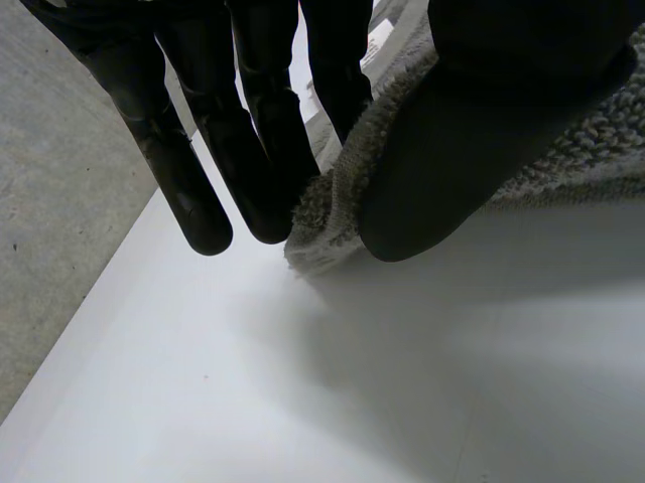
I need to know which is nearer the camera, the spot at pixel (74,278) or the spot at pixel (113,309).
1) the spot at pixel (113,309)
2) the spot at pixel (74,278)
1)
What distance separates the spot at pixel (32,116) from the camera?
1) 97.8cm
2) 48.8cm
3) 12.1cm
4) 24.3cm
2)
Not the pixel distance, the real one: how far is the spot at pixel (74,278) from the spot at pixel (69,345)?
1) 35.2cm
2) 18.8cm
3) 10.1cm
3)
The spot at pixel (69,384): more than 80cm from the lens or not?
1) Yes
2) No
2)
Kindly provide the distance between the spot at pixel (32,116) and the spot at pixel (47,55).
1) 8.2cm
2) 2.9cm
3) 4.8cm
1)
